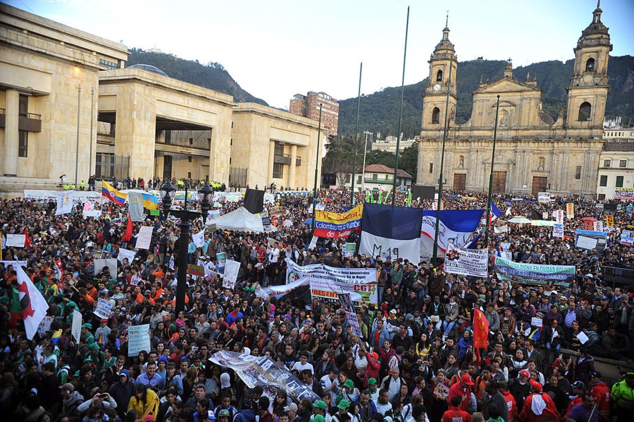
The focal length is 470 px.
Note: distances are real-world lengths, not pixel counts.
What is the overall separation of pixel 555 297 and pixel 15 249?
15.0 meters

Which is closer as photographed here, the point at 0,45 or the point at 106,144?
the point at 0,45

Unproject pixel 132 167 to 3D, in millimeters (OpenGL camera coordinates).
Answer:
(-14806, 3512, -37750)

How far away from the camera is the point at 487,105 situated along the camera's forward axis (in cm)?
6738

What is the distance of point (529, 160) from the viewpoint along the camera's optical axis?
65125 millimetres

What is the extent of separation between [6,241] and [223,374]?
10227 mm

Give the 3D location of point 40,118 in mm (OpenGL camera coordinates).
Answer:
(-18688, 6281, -31781)

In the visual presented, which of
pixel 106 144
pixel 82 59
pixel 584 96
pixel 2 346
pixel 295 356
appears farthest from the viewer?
pixel 584 96

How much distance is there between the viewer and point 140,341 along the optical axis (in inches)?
318

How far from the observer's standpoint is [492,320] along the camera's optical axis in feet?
31.3

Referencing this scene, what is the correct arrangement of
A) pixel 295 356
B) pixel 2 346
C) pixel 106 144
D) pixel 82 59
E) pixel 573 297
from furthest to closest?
pixel 106 144 > pixel 82 59 > pixel 573 297 > pixel 295 356 > pixel 2 346

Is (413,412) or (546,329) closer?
(413,412)

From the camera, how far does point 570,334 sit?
9664 mm

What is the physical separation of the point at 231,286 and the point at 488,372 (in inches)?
278

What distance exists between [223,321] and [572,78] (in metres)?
66.2

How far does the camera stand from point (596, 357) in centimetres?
900

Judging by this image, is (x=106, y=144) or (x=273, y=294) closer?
(x=273, y=294)

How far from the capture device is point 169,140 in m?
55.4

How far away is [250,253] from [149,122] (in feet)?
87.0

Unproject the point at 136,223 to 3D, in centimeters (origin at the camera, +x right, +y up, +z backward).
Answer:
(-758, -52, -1975)

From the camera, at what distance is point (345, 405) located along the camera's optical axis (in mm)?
6270

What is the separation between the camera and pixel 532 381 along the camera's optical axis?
7031 millimetres

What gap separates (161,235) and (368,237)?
7797 mm
